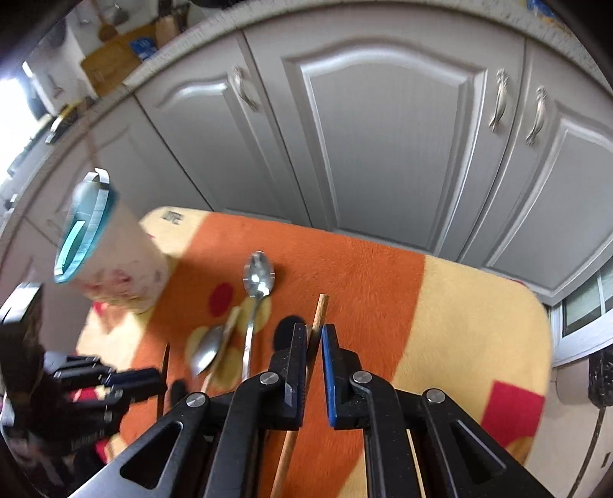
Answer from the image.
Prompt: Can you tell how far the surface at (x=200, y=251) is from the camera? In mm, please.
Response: Its depth is about 260 millimeters.

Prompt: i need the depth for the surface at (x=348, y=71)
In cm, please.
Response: Somewhere near 27.0 centimeters.

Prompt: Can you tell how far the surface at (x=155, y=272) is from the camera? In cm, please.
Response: Somewhere near 23.1 centimeters.

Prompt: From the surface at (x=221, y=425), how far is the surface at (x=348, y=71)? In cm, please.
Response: Around 43.3 centimeters, point to point.

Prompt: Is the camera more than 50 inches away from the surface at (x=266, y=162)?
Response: No

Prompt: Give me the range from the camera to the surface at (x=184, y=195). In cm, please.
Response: The depth is 75.9 centimeters.

